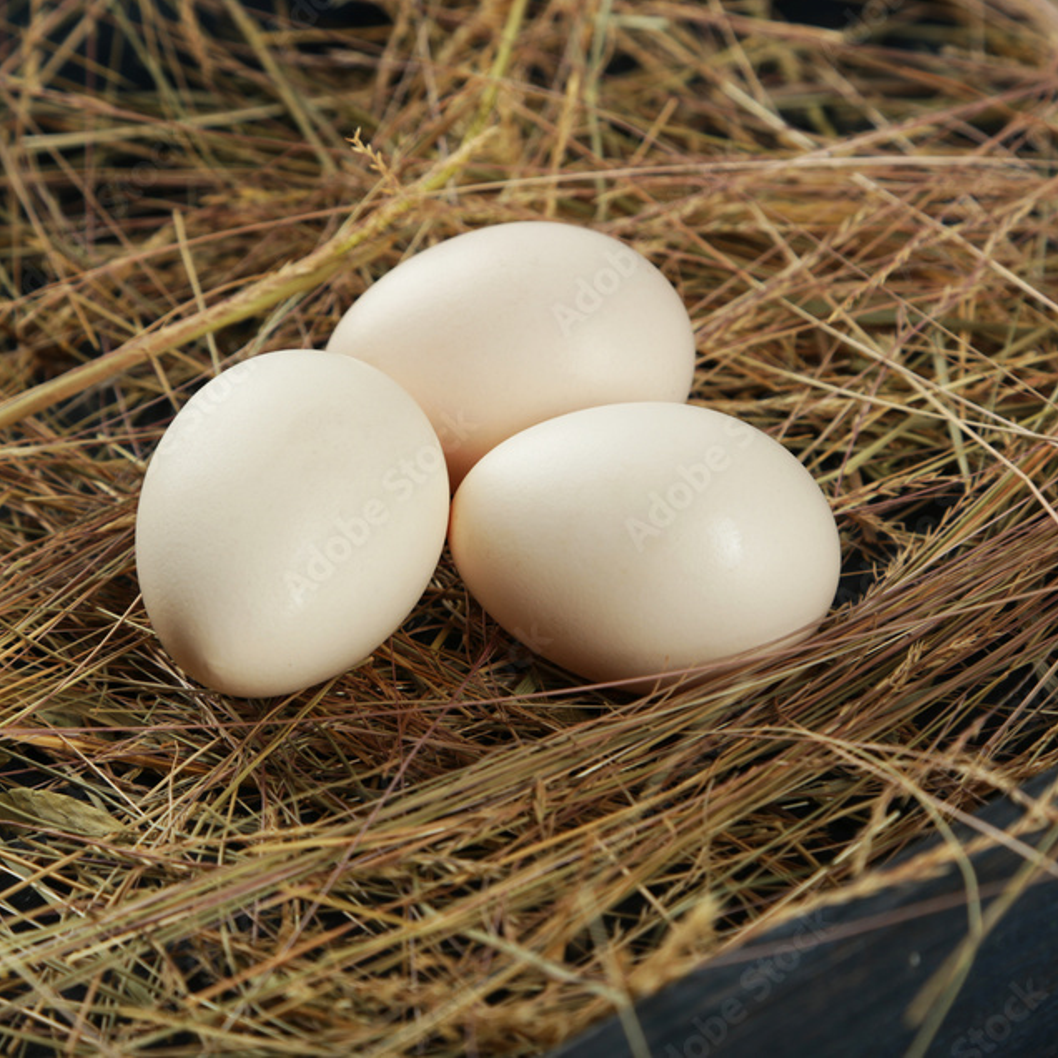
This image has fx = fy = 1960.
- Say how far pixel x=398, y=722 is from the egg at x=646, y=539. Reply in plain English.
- Close to 4.5 cm.
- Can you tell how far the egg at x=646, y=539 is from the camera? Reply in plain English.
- 27.2 cm, roughly.
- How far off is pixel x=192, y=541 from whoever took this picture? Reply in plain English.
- Its depth is about 26.9 cm.
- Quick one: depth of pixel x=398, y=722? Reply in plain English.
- It's 28.2 cm away.
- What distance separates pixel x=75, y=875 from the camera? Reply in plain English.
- That's 27.2 cm.
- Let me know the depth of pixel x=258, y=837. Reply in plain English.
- Close to 26.3 cm.
